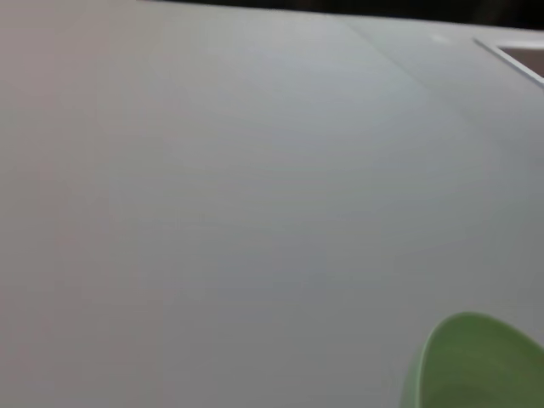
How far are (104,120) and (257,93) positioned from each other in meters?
0.153

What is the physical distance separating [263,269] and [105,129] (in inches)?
7.22

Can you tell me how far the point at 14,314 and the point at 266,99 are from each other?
30.8 cm

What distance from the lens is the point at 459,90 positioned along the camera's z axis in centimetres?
60.3

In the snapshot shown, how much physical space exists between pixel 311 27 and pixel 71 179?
1.377 feet

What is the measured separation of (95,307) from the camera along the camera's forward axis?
0.948 ft

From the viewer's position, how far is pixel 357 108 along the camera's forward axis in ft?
1.714

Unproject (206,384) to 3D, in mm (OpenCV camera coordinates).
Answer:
(-30, 92, 267)

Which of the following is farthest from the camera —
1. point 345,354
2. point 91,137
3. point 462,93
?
point 462,93

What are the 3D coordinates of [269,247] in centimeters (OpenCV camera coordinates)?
(0.2, 2.8, 34.8)

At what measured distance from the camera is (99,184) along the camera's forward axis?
365 mm

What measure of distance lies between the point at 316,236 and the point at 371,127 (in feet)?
0.581

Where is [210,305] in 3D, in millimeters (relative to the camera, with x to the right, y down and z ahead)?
(-33, 58, 304)

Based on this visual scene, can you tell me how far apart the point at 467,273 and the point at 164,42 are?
38.3 centimetres

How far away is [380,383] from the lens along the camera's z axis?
11.26 inches

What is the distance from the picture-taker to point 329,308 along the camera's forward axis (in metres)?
0.319

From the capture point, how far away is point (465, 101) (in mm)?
582

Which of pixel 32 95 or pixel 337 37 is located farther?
pixel 337 37

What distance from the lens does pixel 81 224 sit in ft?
1.094

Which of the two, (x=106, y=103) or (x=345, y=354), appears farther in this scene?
(x=106, y=103)

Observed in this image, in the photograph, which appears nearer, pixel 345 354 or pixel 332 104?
pixel 345 354

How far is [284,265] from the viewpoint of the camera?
0.339 m

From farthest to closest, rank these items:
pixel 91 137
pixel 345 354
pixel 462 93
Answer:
pixel 462 93
pixel 91 137
pixel 345 354
